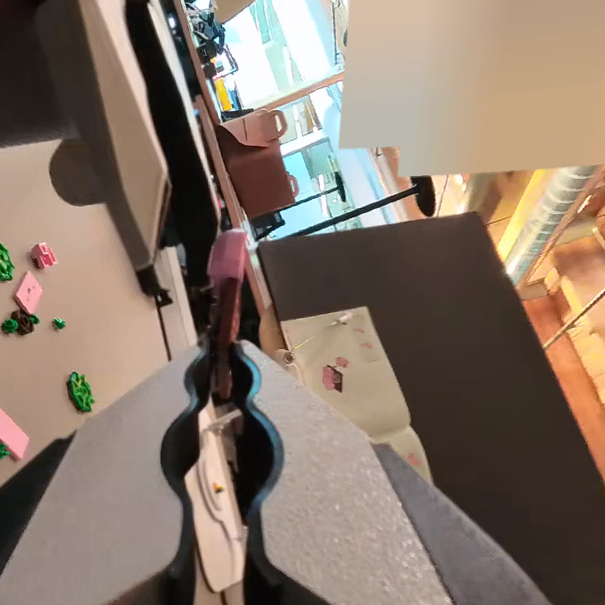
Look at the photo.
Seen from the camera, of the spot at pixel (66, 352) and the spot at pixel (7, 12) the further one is the spot at pixel (66, 352).
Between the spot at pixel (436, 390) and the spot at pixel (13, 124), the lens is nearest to the spot at pixel (13, 124).
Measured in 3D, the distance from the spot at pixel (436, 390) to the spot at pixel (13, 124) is 48 centimetres.
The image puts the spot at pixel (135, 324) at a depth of 50 centimetres.
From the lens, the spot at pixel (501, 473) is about 52 centimetres away.
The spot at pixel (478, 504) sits 50 centimetres from the camera.
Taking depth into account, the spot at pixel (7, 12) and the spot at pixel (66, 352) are 24 centimetres apart.
